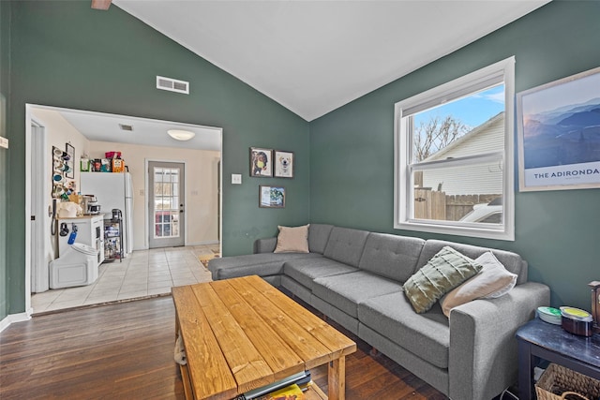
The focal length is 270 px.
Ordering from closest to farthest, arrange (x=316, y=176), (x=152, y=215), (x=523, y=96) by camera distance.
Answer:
(x=523, y=96) < (x=316, y=176) < (x=152, y=215)

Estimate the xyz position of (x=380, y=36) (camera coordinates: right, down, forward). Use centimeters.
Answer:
(74, -150, 245)

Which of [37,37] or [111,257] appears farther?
[111,257]

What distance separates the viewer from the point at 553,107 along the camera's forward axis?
173 centimetres

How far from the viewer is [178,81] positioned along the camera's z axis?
3359 mm

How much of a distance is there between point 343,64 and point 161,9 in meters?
2.09

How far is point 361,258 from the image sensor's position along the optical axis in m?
2.87

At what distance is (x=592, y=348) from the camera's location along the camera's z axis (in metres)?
1.26

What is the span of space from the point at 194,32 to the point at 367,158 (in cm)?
254

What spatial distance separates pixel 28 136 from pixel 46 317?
1.82 m

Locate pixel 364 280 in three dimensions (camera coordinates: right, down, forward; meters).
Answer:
(0.58, 0.73, 2.43)

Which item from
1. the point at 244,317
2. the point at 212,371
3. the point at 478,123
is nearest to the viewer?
the point at 212,371

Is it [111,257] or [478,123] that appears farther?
[111,257]

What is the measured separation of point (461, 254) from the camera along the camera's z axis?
1.98 m

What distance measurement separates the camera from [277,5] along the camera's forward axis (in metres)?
2.49

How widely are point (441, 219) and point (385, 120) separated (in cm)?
126

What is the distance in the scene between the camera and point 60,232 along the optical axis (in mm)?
3701

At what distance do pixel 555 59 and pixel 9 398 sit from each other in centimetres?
401

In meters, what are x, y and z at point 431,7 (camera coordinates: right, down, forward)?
(1.01, -1.47, 2.04)

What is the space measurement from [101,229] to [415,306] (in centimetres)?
506

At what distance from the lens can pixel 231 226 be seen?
372 centimetres

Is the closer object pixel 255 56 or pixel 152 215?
pixel 255 56

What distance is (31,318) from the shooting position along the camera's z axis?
2.64m
